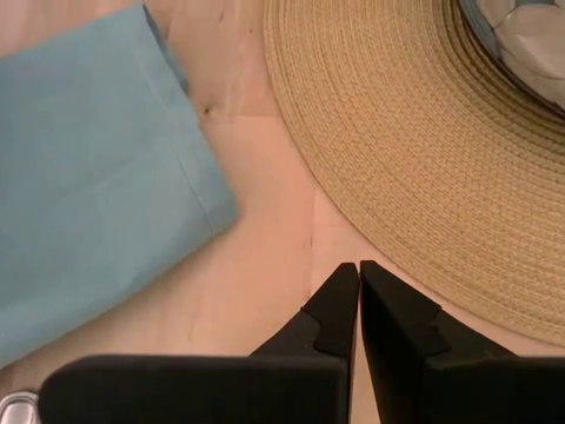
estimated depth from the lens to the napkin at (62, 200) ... 183 millimeters
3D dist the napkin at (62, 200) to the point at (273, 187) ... 95 millimeters
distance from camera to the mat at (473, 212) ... 173 millimeters
